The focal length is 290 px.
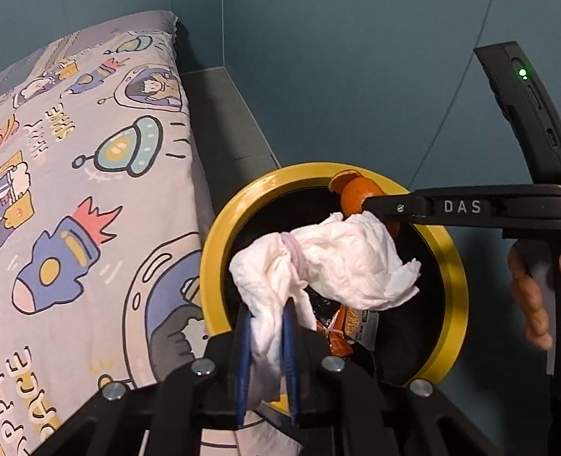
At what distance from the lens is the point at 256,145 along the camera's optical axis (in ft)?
3.78

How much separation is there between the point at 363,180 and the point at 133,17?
57.99 inches

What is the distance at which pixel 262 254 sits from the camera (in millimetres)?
116

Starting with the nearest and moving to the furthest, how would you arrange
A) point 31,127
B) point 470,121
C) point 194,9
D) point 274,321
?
point 274,321 < point 470,121 < point 31,127 < point 194,9

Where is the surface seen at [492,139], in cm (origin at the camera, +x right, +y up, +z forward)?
(26.9, 11.4, 27.8)

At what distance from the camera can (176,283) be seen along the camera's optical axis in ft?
0.99

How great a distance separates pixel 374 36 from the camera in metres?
0.41

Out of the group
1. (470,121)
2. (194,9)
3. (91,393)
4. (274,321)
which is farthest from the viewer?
(194,9)

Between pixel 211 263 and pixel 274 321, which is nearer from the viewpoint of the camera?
pixel 274 321

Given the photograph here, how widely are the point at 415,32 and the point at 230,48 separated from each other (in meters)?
1.30

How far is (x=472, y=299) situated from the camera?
14.20 inches

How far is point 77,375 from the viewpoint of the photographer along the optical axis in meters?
0.23

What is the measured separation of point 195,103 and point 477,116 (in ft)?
4.37

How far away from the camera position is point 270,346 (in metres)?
0.10

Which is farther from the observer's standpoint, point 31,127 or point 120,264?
point 31,127

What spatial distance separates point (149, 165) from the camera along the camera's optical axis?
1.324 feet

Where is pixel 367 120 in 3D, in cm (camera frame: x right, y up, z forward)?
(17.4, 21.4, 52.8)

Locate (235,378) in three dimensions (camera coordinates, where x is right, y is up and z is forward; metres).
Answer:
(-0.012, -0.042, 0.072)

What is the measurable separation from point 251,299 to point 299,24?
0.78 meters

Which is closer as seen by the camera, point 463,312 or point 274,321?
point 274,321

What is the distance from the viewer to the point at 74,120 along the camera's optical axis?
0.47 metres

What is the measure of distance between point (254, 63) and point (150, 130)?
80.4 cm

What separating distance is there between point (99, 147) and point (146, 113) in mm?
120
